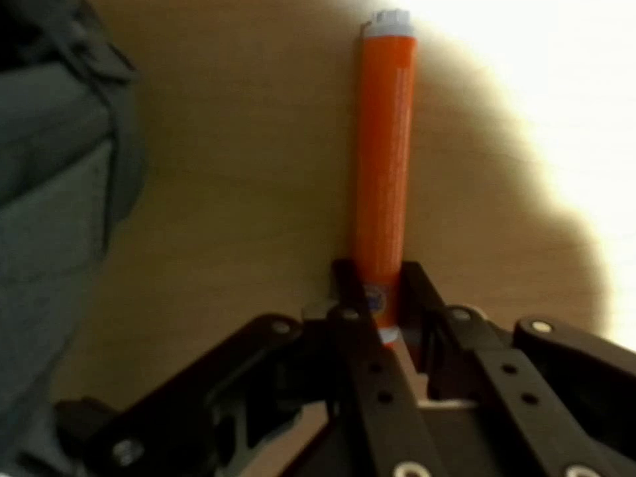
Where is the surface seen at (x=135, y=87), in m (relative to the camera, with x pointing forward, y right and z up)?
(0.147, -0.056, 0.047)

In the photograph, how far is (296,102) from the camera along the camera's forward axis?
0.158 metres

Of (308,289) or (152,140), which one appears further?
(308,289)

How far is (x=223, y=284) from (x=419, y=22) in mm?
108

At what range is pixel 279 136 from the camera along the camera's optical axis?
159 mm

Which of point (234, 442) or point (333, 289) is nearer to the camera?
point (234, 442)

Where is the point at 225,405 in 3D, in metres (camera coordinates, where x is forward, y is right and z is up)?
(0.095, -0.018, -0.033)

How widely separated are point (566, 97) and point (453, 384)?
113 millimetres

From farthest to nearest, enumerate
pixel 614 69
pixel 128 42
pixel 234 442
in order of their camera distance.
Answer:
1. pixel 614 69
2. pixel 128 42
3. pixel 234 442

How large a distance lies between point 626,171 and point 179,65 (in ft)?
0.528

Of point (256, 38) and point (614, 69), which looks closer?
point (256, 38)

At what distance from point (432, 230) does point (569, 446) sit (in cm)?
10.5

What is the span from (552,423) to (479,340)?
3.4 cm

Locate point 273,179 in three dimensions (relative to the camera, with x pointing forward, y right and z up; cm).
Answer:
(16.2, -1.5, 2.0)

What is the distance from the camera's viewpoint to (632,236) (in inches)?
7.52

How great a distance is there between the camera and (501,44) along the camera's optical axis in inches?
6.45

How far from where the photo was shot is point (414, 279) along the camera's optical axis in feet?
0.504

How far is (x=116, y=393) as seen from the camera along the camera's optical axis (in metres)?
0.173

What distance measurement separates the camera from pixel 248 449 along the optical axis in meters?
0.108

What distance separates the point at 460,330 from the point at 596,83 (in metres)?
0.109

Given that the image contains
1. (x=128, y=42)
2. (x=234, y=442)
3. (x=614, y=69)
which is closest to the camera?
(x=234, y=442)

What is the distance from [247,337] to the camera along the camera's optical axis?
0.115 m

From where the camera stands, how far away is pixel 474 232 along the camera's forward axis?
18.0 centimetres
